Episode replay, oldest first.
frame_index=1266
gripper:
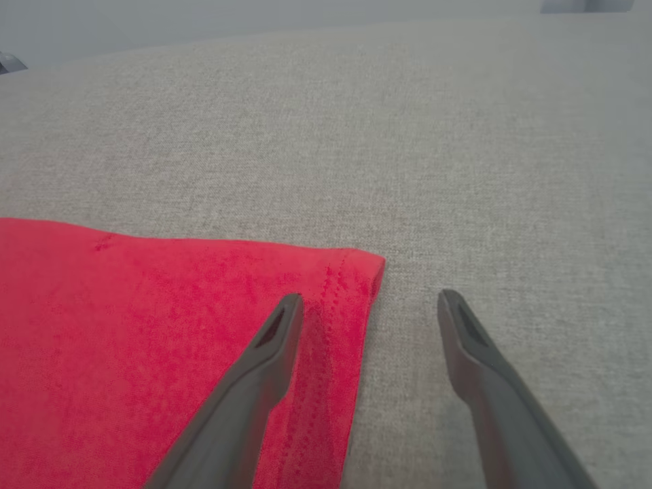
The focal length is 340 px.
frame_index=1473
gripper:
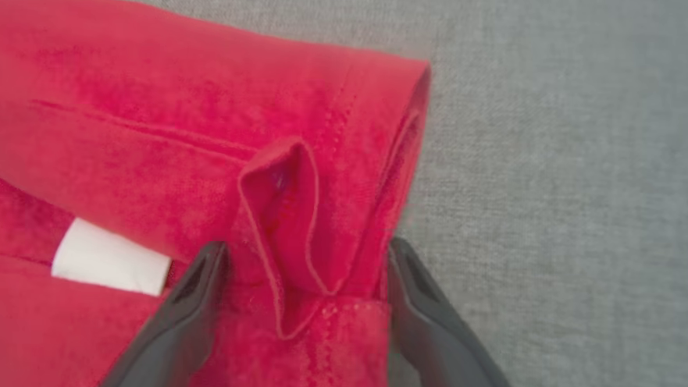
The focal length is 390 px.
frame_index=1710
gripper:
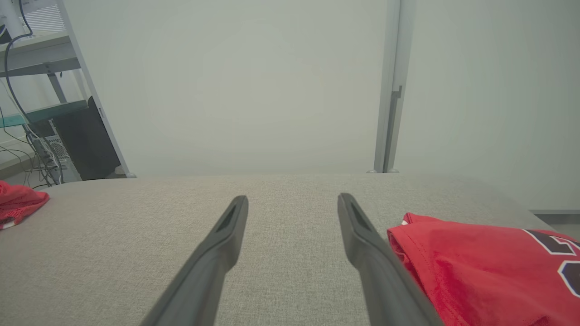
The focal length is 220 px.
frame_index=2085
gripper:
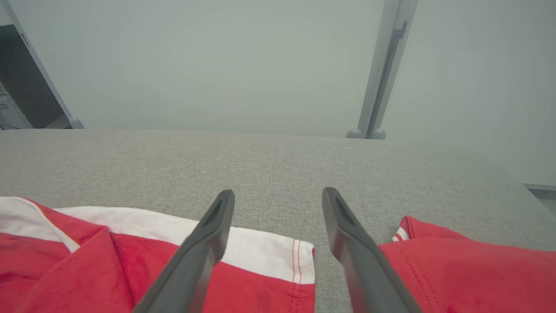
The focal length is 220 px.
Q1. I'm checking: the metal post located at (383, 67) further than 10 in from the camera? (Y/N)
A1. Y

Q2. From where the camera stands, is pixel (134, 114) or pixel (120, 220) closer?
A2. pixel (120, 220)

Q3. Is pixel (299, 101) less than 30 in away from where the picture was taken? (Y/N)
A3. Y

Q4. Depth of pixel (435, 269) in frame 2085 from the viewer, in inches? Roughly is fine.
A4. 6 in

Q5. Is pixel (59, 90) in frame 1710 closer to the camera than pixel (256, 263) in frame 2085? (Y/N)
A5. N

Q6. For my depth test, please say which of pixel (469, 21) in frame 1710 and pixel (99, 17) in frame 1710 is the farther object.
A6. pixel (99, 17) in frame 1710

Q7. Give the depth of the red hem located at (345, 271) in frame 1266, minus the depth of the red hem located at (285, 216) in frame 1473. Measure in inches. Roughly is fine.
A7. 1 in

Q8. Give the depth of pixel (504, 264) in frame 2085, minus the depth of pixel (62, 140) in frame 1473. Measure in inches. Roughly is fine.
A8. 2 in

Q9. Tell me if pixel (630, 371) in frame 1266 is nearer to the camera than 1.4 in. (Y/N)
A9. N

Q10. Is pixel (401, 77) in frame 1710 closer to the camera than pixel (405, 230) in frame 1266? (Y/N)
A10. N

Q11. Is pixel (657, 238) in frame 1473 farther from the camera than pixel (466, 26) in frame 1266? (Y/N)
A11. N

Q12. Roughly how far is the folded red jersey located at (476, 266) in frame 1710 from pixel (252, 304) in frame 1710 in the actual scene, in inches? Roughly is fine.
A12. 8 in

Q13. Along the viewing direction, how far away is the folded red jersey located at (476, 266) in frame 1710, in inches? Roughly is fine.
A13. 8 in

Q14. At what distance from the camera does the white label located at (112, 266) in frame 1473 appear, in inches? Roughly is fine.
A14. 4 in

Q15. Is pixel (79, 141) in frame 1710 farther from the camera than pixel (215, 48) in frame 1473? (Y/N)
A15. Y

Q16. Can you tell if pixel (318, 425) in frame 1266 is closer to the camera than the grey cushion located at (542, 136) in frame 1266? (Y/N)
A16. Y

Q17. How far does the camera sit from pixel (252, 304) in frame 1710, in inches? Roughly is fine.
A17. 8 in

